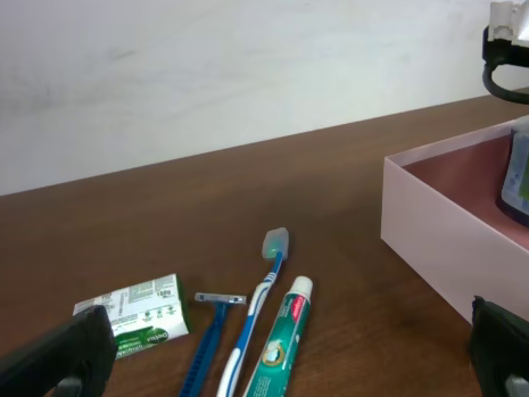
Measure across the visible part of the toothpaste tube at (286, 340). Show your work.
Actual size ≈ 2.1 cm
Edge pixels: (270, 334), (297, 345)
Apparent size = √((297 - 270)² + (345 - 334)²) = 29 px
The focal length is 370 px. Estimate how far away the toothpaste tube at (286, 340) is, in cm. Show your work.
Depth = focal length · actual size / apparent size = 370 · 2.1 / 29 = 26.8 cm
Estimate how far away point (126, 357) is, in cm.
28.9
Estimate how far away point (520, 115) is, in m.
0.626
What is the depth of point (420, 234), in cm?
31.6
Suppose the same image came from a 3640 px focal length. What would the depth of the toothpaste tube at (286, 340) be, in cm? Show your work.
Depth = focal length · actual size / apparent size = 3640 · 2.1 / 29 = 263.6 cm
